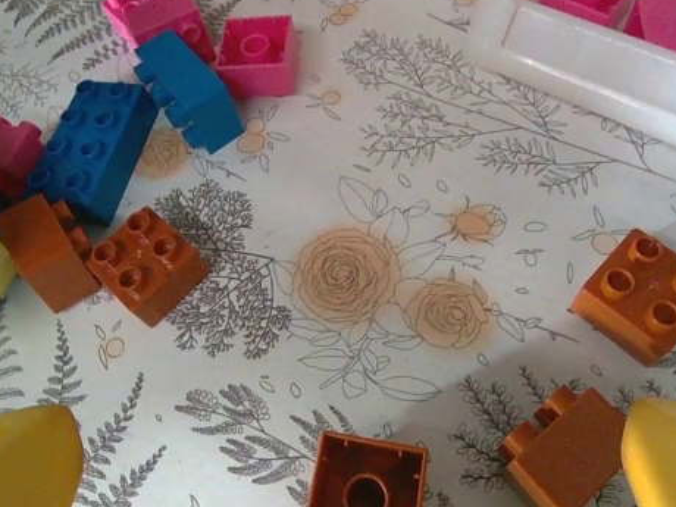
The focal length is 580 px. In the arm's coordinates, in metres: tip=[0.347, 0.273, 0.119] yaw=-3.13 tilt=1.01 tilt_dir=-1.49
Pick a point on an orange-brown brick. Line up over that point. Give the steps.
Orange-brown brick: pixel (146, 263)
Where the gripper would land: (384, 493)
Offset right in the image ≈ -0.081 m
Offset up in the image ≈ 0.077 m
Image right, in the arm's axes = (cos(yaw), sin(yaw)) = (cos(-3.13), sin(-3.13)) = (-1.000, -0.012)
Image up, in the arm's axes = (-sin(yaw), cos(yaw)) = (0.012, -1.000)
Move = offset right · image right + offset up · image up = -0.081 · (-1.000, -0.012) + 0.077 · (0.012, -1.000) = (0.082, -0.076) m
Goal = tip + move = (0.347, 0.273) + (0.082, -0.076) = (0.429, 0.197) m
Length of the move = √(0.082² + (-0.076)²) = 0.112 m
Lined up already (within 0.02 m)? 0.112 ≥ 0.02, so no
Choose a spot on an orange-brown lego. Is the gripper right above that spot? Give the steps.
Orange-brown lego: pixel (645, 294)
Where the gripper would land: (384, 493)
Offset right in the image ≈ 0.088 m
Offset up in the image ≈ 0.055 m
Image right, in the arm's axes = (cos(yaw), sin(yaw)) = (cos(-3.13), sin(-3.13)) = (-1.000, -0.012)
Image up, in the arm's axes = (-sin(yaw), cos(yaw)) = (0.012, -1.000)
Move = offset right · image right + offset up · image up = 0.088 · (-1.000, -0.012) + 0.055 · (0.012, -1.000) = (-0.087, -0.056) m
Goal = tip + move = (0.347, 0.273) + (-0.087, -0.056) = (0.260, 0.217) m
Length of the move = √((-0.087)² + (-0.056)²) = 0.103 m
Lined up (within 0.02 m)? 0.103 ≥ 0.02, so no
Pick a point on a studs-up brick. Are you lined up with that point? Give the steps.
Studs-up brick: pixel (84, 169)
Where the gripper would land: (384, 493)
Offset right in the image ≈ -0.117 m
Offset up in the image ≈ 0.123 m
Image right, in the arm's axes = (cos(yaw), sin(yaw)) = (cos(-3.13), sin(-3.13)) = (-1.000, -0.012)
Image up, in the arm's axes = (-sin(yaw), cos(yaw)) = (0.012, -1.000)
Move = offset right · image right + offset up · image up = -0.117 · (-1.000, -0.012) + 0.123 · (0.012, -1.000) = (0.118, -0.122) m
Goal = tip + move = (0.347, 0.273) + (0.118, -0.122) = (0.465, 0.151) m
Length of the move = √(0.118² + (-0.122)²) = 0.170 m
Lined up (within 0.02 m)? 0.170 ≥ 0.02, so no
